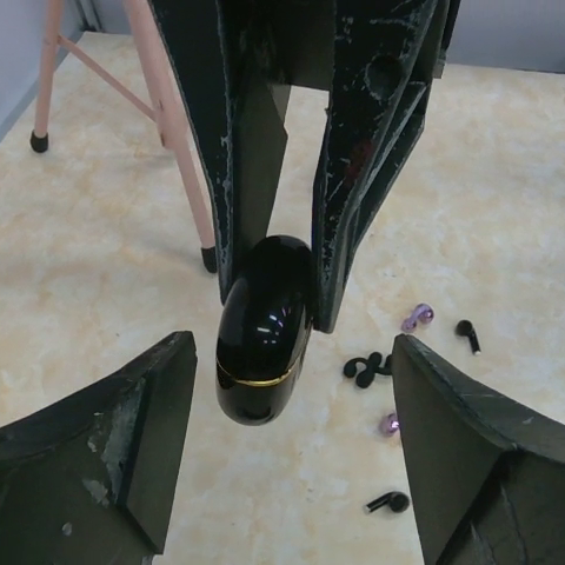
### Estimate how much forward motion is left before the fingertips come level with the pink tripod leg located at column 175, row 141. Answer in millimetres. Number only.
287

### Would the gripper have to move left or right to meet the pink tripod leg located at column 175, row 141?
left

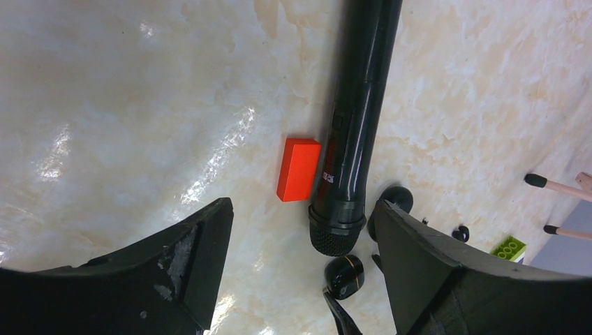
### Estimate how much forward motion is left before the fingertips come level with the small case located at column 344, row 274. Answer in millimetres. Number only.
39

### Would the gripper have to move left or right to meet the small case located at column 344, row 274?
right

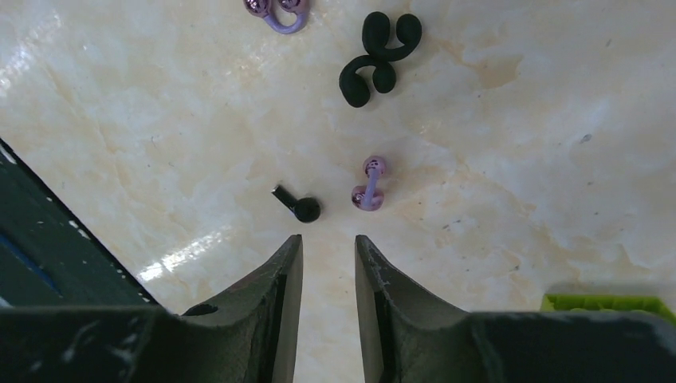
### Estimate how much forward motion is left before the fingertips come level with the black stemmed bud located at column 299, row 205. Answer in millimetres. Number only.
45

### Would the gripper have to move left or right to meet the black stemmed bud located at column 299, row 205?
left

